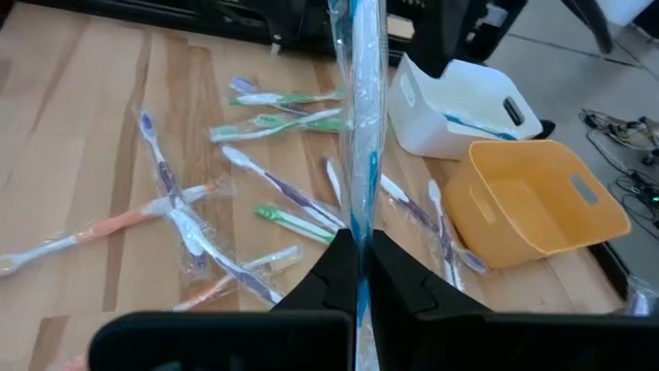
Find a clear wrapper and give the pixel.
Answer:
(357, 124)

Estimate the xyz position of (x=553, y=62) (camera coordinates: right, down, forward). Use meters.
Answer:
(2.337, -1.301, 3.459)

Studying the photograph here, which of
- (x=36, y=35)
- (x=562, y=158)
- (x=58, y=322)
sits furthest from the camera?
(x=562, y=158)

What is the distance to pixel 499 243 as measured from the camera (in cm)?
35.0

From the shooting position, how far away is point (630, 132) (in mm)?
2990

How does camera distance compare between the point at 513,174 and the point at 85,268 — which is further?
the point at 513,174

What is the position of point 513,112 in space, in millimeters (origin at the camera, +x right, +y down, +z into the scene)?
(283, -114, 513)

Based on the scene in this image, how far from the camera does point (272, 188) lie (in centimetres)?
35.3

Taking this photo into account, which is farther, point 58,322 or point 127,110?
point 127,110

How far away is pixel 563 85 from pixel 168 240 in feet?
12.813

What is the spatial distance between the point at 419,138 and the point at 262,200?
0.748ft

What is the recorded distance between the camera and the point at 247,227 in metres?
0.320

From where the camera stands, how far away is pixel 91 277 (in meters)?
0.255

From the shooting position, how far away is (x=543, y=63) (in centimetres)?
335.6

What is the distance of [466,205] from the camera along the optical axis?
385mm

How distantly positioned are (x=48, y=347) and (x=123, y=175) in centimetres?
14.8

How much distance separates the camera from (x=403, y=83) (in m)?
0.470

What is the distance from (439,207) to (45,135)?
41.8cm
